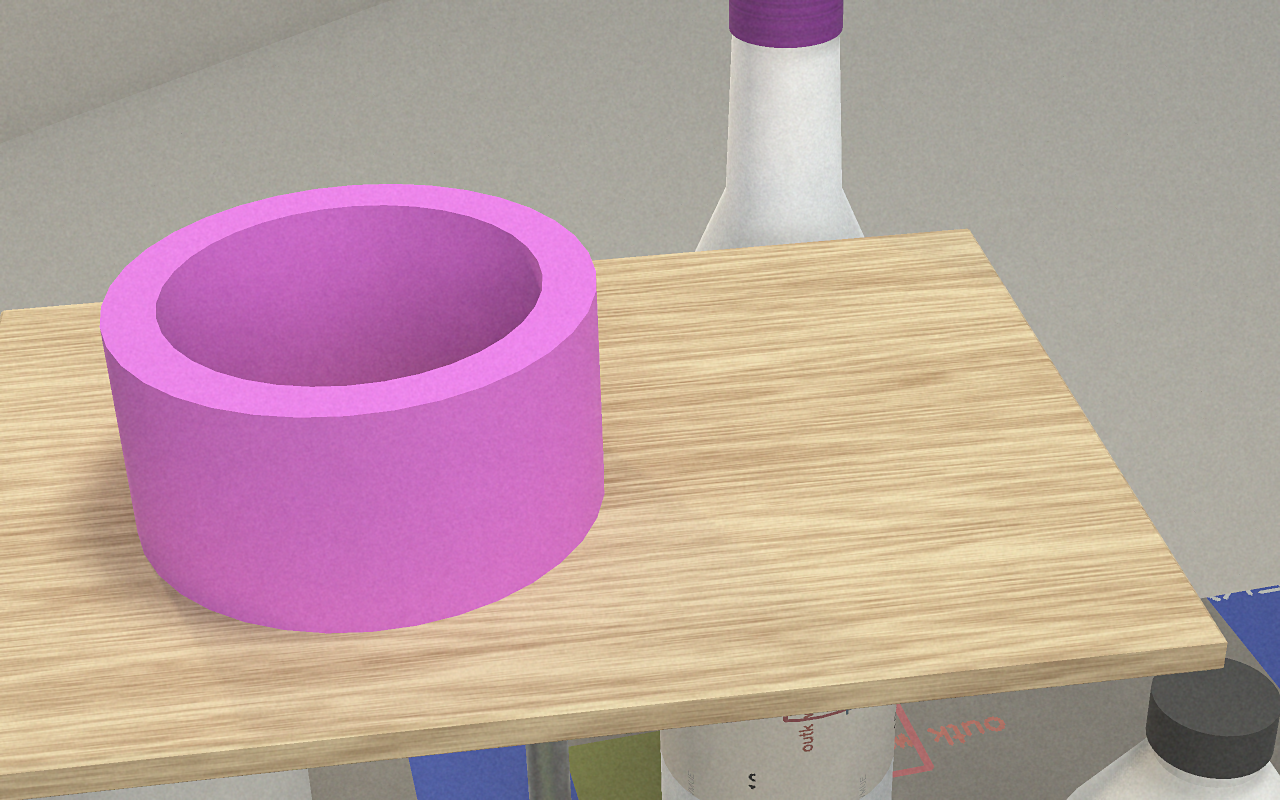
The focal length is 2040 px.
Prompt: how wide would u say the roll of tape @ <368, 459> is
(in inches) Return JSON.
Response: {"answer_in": 3.7}

